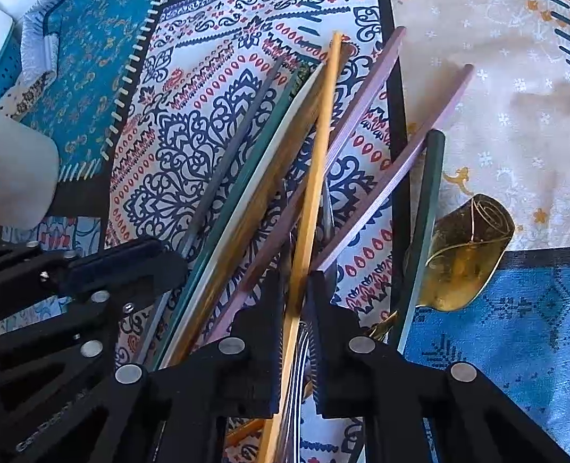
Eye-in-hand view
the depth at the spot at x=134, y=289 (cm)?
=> Approximately 12.5 cm
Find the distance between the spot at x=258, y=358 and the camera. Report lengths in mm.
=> Approximately 81 mm
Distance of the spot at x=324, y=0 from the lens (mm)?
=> Approximately 151 mm
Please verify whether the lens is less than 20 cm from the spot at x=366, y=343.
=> Yes
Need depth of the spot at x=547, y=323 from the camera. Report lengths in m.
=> Approximately 0.097 m
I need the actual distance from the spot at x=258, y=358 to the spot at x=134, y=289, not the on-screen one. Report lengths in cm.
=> Approximately 7.1 cm
